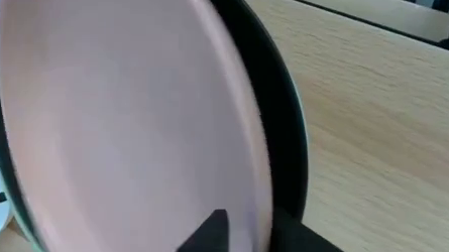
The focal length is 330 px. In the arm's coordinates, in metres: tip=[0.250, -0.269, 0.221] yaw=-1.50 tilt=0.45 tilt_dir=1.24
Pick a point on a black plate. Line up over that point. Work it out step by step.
Black plate: pixel (289, 146)
Spot straight below the gripper: (295, 177)
Offset right in the picture ~ 0.010 m
Offset up in the picture ~ 0.025 m
Picture right, in the arm's axes = (cos(yaw), sin(yaw)) = (cos(-1.50), sin(-1.50)) = (0.071, -0.997)
Picture up, in the arm's axes = (-sin(yaw), cos(yaw)) = (0.997, 0.071)
Move = offset right * picture right + offset up * picture up = 0.010 * (0.071, -0.997) + 0.025 * (0.997, 0.071) = (0.026, -0.008) m
New position = tip + move = (0.250, -0.269) + (0.026, -0.008) = (0.276, -0.277) m
Length of the move = sqrt(0.026**2 + (-0.008)**2) = 0.027 m
Already lined up (within 0.02 m)? 0.027 >= 0.02, so no
